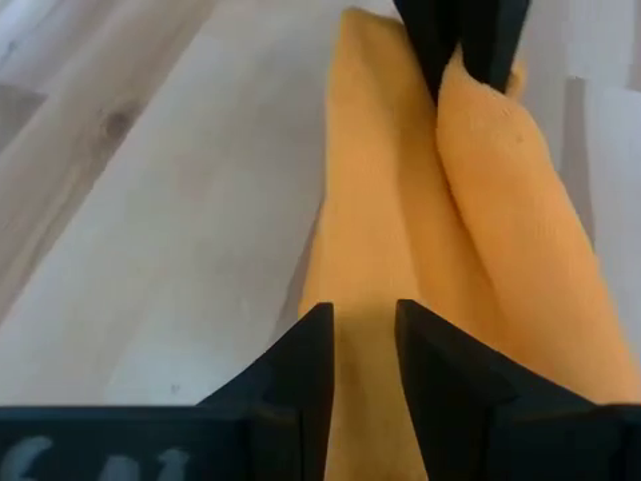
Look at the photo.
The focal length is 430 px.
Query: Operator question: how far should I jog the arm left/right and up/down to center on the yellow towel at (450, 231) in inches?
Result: Approximately 1.2 inches right and 0.5 inches up.
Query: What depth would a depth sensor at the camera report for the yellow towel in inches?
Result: Maybe 5.3 inches.
